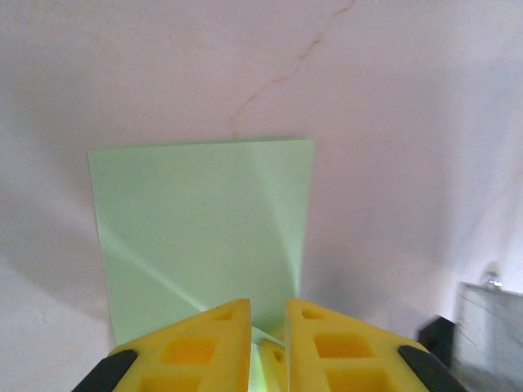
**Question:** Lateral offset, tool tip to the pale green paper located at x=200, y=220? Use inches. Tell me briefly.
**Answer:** 1.2 in to the left, approximately.

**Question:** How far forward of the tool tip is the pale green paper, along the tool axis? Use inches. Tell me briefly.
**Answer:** Around 2.2 in forward.

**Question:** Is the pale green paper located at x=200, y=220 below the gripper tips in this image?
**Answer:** No.

